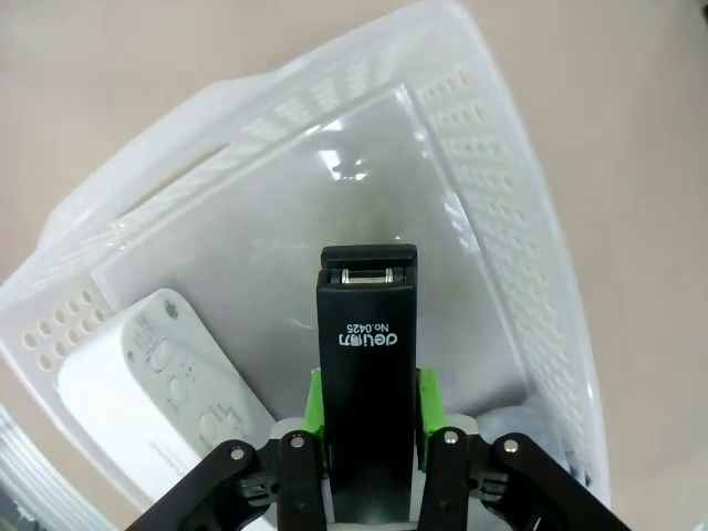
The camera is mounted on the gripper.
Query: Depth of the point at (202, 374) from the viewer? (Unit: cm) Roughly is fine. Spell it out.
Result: seventeen centimetres
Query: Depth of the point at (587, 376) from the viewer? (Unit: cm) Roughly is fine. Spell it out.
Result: thirteen centimetres
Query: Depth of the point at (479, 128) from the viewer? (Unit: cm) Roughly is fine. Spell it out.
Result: twelve centimetres
